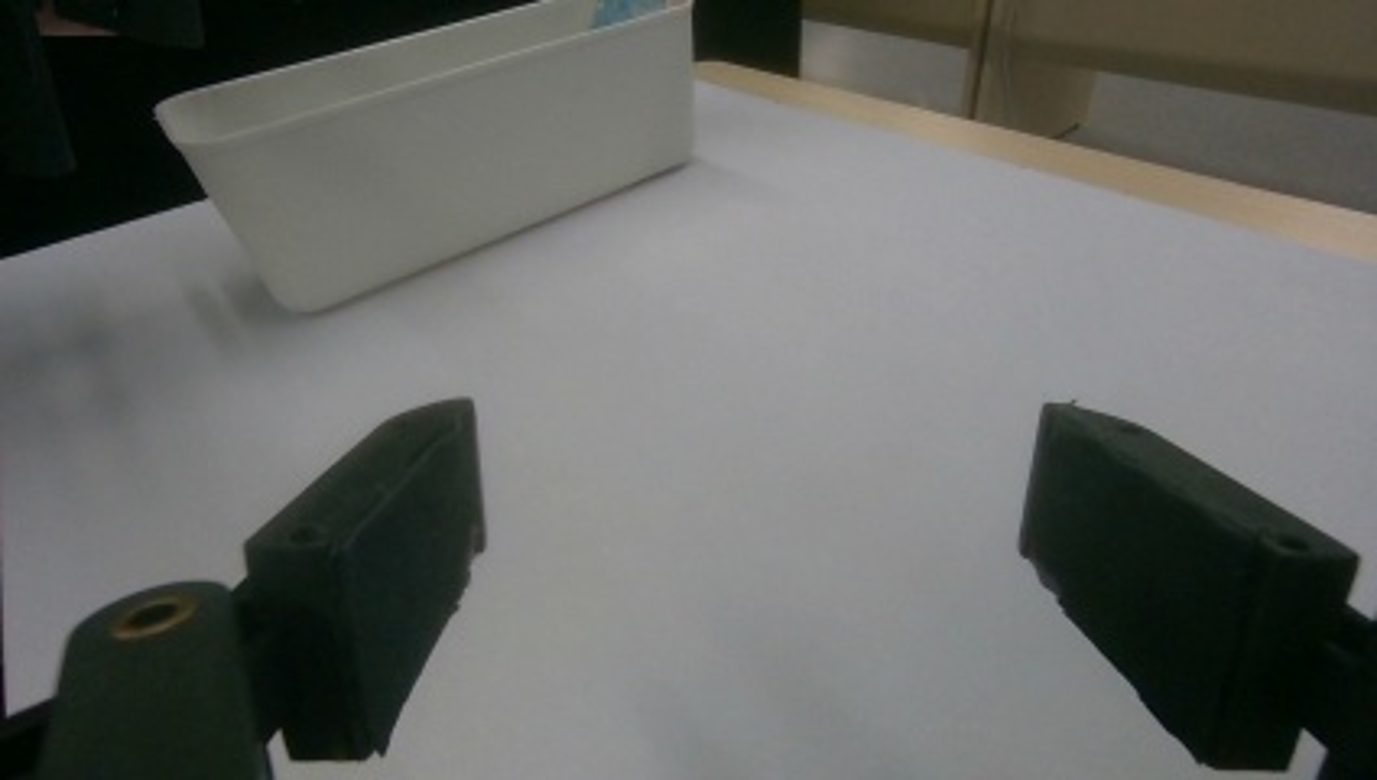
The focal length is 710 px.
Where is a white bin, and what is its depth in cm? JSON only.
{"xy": [384, 154], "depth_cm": 33.7}
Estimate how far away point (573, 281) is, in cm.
36.0
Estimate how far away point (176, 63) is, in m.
0.535
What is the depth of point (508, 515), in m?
0.246
